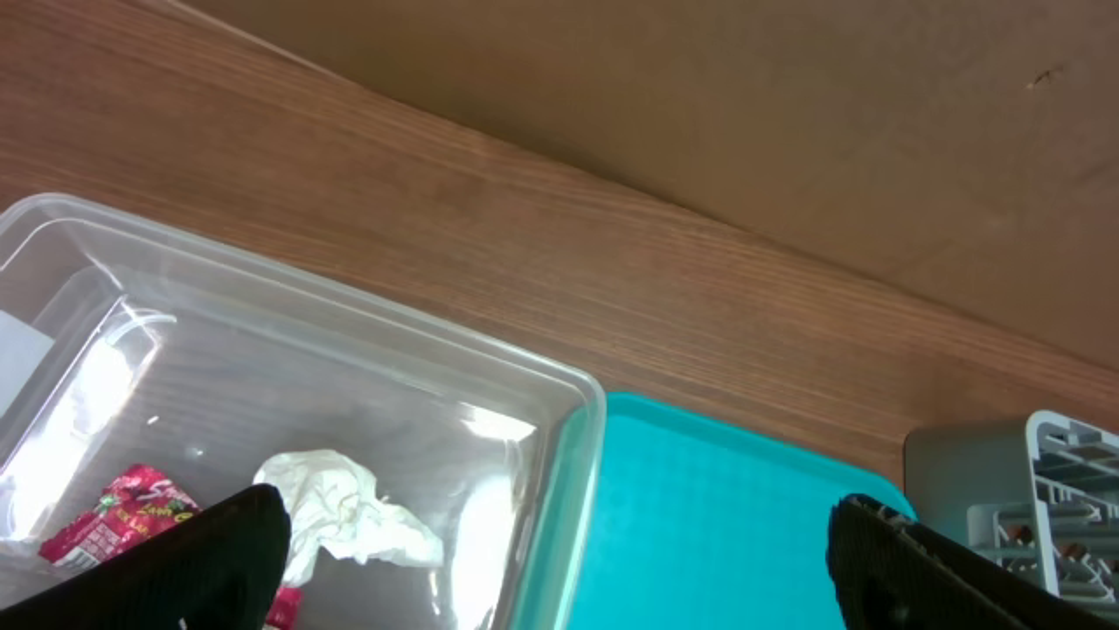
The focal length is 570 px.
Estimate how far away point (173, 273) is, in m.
0.331
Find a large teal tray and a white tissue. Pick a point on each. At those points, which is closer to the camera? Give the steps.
Large teal tray: at (717, 497), depth ≈ 42.7 cm
White tissue: at (362, 527), depth ≈ 31.9 cm
Compare the depths: 31.9 < 42.7
Closer to the camera: white tissue
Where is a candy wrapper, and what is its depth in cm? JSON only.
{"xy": [145, 506], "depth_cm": 30.5}
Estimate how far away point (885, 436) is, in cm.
49.4
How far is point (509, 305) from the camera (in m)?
0.443
